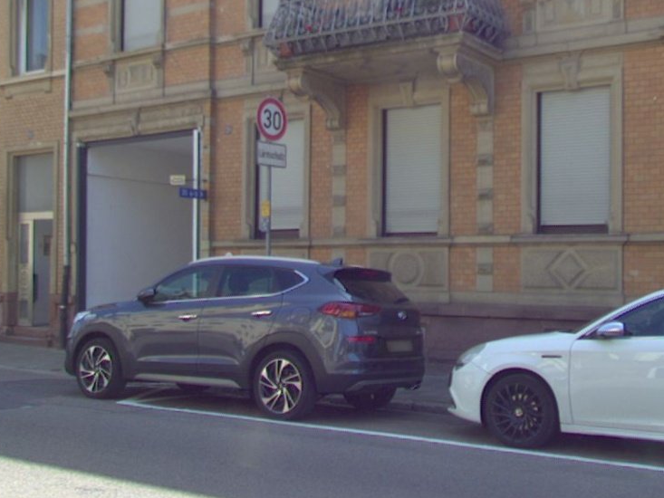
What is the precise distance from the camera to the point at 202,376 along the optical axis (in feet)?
31.7

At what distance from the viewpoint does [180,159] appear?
1860 cm

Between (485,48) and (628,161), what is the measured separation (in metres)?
2.30

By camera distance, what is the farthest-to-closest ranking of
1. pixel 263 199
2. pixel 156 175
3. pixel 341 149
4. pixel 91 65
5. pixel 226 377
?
pixel 156 175 → pixel 91 65 → pixel 263 199 → pixel 341 149 → pixel 226 377

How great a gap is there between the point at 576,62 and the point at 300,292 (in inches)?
193

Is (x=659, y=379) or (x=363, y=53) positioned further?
(x=363, y=53)

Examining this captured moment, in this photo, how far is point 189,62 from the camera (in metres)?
15.0

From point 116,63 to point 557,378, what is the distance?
36.6 ft

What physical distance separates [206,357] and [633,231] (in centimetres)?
533

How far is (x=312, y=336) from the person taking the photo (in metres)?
8.81

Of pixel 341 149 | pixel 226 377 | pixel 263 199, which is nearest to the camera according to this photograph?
pixel 226 377

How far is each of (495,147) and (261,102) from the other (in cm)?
413

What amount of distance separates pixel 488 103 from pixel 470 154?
74cm

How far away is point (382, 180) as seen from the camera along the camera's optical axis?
13.1 meters

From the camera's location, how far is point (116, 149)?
17187 mm

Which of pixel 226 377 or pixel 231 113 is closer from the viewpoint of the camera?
pixel 226 377

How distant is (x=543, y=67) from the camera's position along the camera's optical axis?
11.7m

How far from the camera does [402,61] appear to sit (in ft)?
40.3

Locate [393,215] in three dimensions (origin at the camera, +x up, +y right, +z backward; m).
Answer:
(0.47, 0.90, -13.13)

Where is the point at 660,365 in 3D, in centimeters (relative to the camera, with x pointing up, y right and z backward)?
(-89, 258, -702)

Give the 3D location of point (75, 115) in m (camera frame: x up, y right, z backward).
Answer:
(2.37, -4.67, -16.57)

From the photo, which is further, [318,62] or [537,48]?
[318,62]

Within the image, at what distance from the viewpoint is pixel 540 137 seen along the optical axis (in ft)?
38.7
